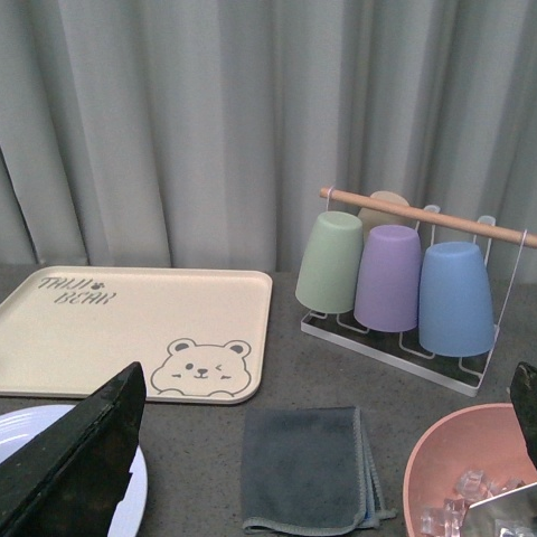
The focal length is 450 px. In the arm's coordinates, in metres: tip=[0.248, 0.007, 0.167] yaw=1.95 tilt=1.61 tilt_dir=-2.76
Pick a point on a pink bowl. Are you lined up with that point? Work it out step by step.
Pink bowl: at (477, 436)
Spot straight below the gripper: below the picture
Offset right in the picture ≈ 0.148 m
Offset up in the picture ≈ 0.184 m
Picture right, in the arm's axes = (cos(yaw), sin(yaw)) = (cos(1.95), sin(1.95)) = (-0.370, 0.929)
Picture up, in the arm's axes = (-sin(yaw), cos(yaw)) = (-0.929, -0.370)
Move = offset right × picture right + offset up × picture up = 0.148 × (-0.370, 0.929) + 0.184 × (-0.929, -0.370) = (-0.226, 0.069) m
Goal = tip + move = (0.248, 0.007) + (-0.226, 0.069) = (0.022, 0.076) m
Length of the move = √((-0.226)² + 0.069²) = 0.236 m
Lined up (within 0.02 m)? 0.236 ≥ 0.02, so no
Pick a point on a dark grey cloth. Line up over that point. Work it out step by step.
Dark grey cloth: at (310, 481)
Spot straight below the gripper: below the picture
Offset right in the picture ≈ 0.011 m
Offset up in the picture ≈ 0.188 m
Picture right, in the arm's axes = (cos(yaw), sin(yaw)) = (cos(1.95), sin(1.95)) = (-0.370, 0.929)
Picture up, in the arm's axes = (-sin(yaw), cos(yaw)) = (-0.929, -0.370)
Move = offset right × picture right + offset up × picture up = 0.011 × (-0.370, 0.929) + 0.188 × (-0.929, -0.370) = (-0.179, -0.059) m
Goal = tip + move = (0.248, 0.007) + (-0.179, -0.059) = (0.069, -0.052) m
Length of the move = √((-0.179)² + (-0.059)²) = 0.188 m
Already lined up (within 0.02 m)? 0.188 ≥ 0.02, so no
